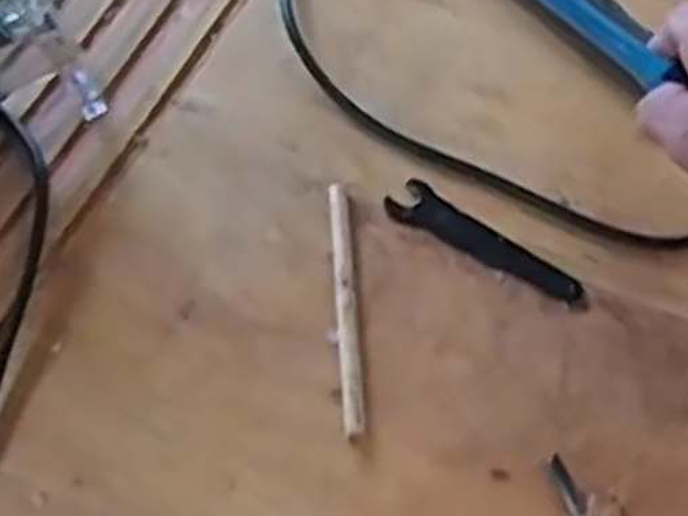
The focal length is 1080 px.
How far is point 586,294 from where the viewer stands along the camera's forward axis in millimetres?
557

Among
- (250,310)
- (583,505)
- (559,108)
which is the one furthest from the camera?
(559,108)

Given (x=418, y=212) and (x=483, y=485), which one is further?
(x=418, y=212)

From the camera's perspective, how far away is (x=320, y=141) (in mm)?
613

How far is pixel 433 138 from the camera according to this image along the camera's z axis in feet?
2.00

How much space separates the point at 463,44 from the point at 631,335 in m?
0.21

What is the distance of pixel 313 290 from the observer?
563mm

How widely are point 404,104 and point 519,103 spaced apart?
6.6 cm

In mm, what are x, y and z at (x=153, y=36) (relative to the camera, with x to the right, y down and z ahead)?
(-115, -134, 662)

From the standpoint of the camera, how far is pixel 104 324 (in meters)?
0.55

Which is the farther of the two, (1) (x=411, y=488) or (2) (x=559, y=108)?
(2) (x=559, y=108)

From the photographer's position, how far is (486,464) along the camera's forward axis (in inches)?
20.04

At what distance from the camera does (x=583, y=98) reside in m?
0.62

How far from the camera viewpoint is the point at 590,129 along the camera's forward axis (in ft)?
2.00

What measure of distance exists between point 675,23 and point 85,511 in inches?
14.08

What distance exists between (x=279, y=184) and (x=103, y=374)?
14.3cm

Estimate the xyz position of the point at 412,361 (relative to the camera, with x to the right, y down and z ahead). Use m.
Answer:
(0.034, 0.051, 0.538)

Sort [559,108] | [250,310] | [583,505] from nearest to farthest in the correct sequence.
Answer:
[583,505], [250,310], [559,108]

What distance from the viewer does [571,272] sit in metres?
0.56

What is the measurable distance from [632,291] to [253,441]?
0.687ft

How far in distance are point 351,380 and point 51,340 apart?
0.15m

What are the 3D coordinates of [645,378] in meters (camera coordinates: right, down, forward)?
(0.149, 0.060, 0.532)
